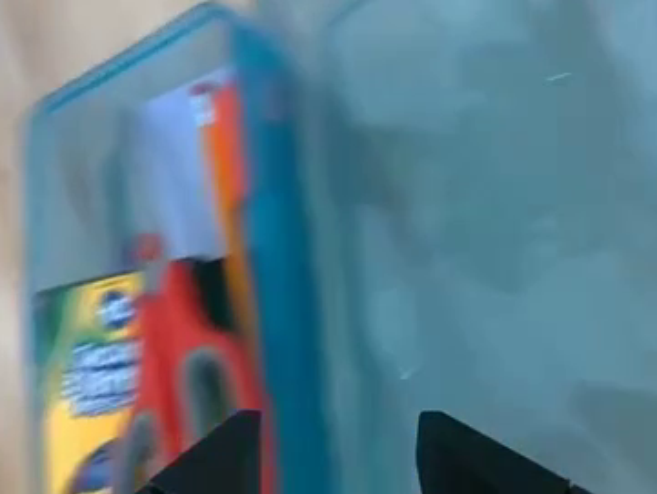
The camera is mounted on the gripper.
> By how much should the gripper move forward to bring its tips level with the empty lid at <534, 274>?
Around 8.3 cm.
> Do you need to move left to be aligned with the empty lid at <534, 274>? (Y/N)
N.
